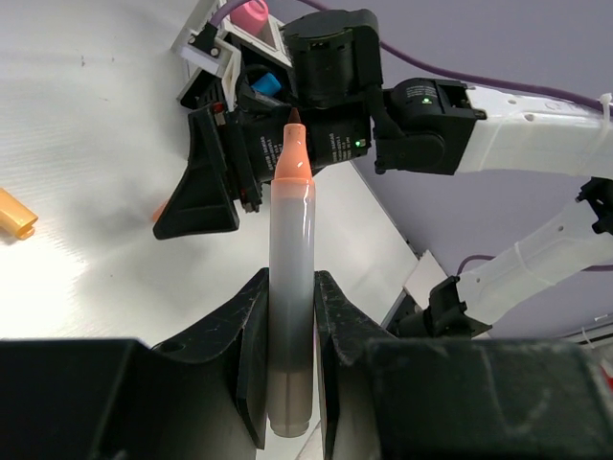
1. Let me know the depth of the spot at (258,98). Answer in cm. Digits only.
41.7
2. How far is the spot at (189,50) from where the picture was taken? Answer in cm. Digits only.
29.2
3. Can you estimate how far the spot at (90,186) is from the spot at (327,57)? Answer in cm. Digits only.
26.7
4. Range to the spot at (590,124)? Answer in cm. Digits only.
29.8
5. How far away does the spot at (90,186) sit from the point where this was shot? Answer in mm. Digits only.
371
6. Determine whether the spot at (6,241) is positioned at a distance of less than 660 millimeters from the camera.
yes
